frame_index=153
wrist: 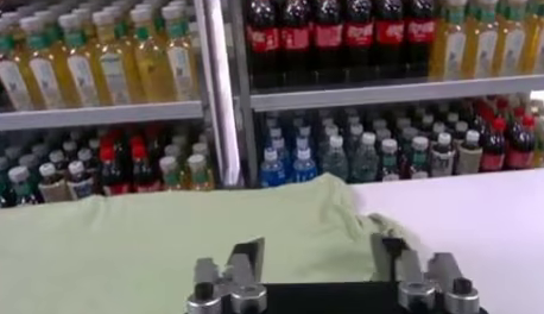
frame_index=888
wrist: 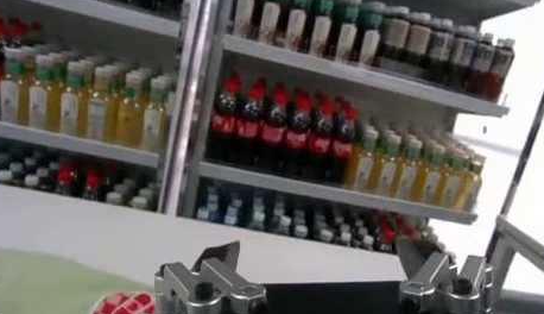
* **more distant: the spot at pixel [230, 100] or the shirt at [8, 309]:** The spot at pixel [230, 100]
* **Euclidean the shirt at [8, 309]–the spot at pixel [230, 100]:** 32 inches
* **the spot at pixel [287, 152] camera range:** 46 inches
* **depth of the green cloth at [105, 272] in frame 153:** 13 inches
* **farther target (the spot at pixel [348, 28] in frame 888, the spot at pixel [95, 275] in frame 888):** The spot at pixel [348, 28] in frame 888
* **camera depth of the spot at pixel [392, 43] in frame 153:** 34 inches
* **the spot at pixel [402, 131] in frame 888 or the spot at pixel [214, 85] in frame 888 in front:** The spot at pixel [214, 85] in frame 888
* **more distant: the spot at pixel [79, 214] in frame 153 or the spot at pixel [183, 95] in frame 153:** The spot at pixel [183, 95] in frame 153
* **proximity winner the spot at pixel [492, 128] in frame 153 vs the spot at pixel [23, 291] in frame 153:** The spot at pixel [23, 291] in frame 153
